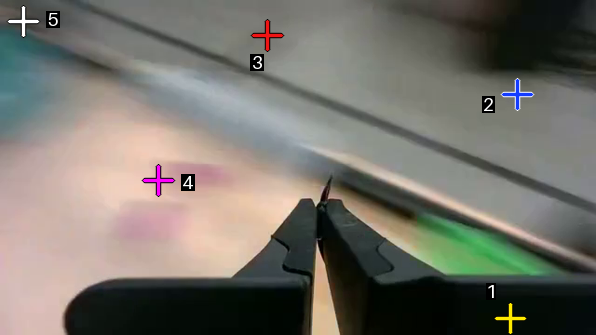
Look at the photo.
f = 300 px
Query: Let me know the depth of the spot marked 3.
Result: 110.6cm
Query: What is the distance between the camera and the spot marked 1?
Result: 3.7cm
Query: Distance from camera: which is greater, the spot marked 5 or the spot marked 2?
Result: the spot marked 2
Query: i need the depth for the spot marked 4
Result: 27.6cm
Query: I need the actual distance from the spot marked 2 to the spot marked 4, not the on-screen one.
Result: 100.9cm
